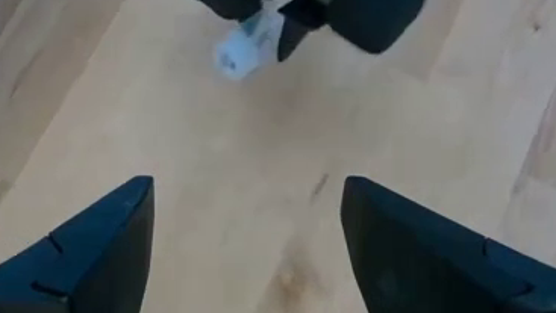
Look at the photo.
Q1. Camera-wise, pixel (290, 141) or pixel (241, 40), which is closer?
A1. Pixel (241, 40)

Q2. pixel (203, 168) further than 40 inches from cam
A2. No

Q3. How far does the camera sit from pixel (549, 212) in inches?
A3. 16.9 inches

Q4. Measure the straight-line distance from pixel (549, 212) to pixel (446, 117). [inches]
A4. 4.2 inches

